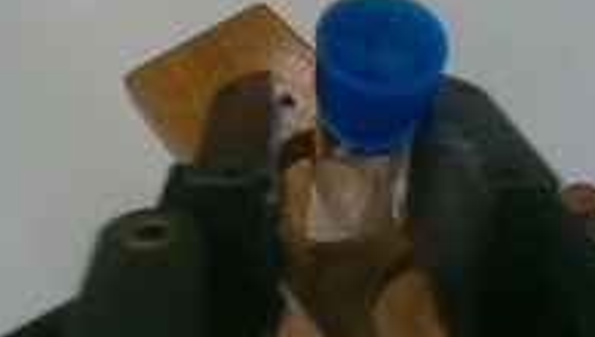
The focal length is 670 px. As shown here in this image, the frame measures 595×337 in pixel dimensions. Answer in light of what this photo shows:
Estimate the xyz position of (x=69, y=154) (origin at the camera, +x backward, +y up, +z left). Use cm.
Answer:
(-22.9, 0.5, 7.9)

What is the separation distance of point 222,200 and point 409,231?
0.031 m

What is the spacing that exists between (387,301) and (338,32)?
1.94 inches

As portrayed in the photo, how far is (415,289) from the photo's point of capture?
0.101 metres

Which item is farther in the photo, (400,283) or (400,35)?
(400,283)

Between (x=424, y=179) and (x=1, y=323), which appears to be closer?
(x=424, y=179)

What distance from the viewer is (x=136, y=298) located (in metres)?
0.062

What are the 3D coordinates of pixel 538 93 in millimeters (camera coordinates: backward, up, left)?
(-231, 26, -83)

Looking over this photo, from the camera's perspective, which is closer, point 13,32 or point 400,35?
point 400,35

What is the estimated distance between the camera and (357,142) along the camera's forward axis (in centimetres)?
7.7

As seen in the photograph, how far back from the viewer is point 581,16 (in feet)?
0.816

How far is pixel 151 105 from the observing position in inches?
5.08

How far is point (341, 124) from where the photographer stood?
0.075 meters

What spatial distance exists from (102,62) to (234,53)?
133 mm

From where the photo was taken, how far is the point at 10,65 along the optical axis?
254mm

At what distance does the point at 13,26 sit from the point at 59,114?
0.184 ft

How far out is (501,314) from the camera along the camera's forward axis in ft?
0.251
